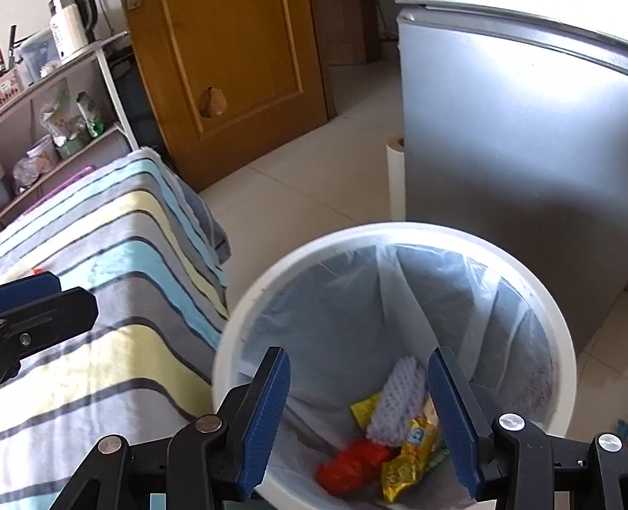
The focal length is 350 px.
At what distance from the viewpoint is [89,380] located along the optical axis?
0.179m

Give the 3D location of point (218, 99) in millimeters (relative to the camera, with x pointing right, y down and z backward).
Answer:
(-385, -606, -1228)

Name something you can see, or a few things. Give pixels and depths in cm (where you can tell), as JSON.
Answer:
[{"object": "silver fridge", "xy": [528, 117], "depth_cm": 37.9}, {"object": "white bin", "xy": [557, 320], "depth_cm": 18.7}, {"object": "red wrapper", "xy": [351, 464], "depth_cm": 27.0}, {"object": "white foam net", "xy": [399, 399]}, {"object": "wooden door", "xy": [224, 32], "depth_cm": 109.0}, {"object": "yellow snack wrapper", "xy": [407, 456], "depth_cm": 25.7}]

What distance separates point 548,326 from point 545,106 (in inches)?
12.80

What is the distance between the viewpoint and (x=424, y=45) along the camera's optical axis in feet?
1.476

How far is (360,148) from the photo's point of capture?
138.9 cm

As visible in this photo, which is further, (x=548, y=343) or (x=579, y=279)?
(x=579, y=279)

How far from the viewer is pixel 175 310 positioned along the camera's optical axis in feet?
0.924

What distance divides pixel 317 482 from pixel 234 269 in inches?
31.06

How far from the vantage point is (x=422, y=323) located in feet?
1.065

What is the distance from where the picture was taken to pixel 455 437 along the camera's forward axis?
0.078 m

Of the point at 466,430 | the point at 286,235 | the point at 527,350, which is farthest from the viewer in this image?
the point at 286,235

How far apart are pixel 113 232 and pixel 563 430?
1.281 feet

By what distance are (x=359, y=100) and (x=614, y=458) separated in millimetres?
2042

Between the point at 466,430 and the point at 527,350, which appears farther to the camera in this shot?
the point at 527,350

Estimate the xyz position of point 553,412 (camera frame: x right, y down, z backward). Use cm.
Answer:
(13.4, 9.0, -14.8)

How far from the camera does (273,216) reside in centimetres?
113.8

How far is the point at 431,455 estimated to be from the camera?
256mm
